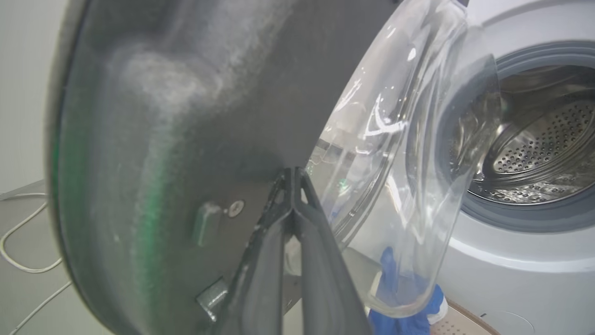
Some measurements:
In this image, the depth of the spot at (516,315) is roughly 0.489m.
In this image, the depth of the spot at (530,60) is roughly 0.343m.
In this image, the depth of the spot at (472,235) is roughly 0.486m.
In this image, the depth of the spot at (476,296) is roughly 0.523m.
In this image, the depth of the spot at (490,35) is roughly 0.353m.
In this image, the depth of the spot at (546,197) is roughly 0.417m.
